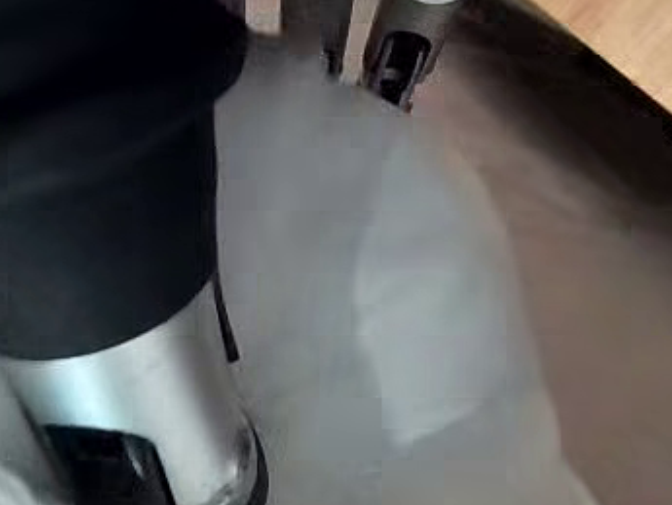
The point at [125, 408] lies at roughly 67 mm from the camera.
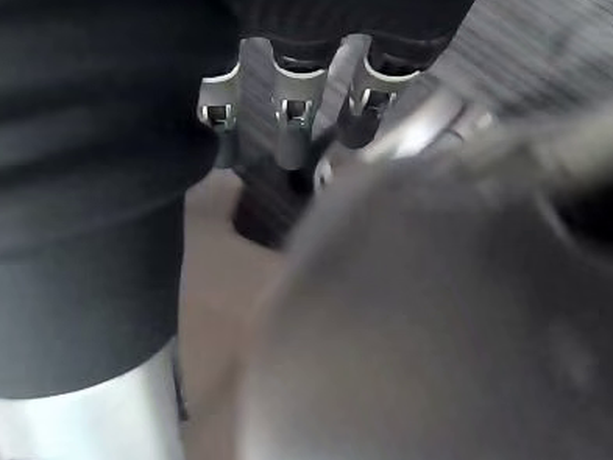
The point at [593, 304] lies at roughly 116 mm from the camera.
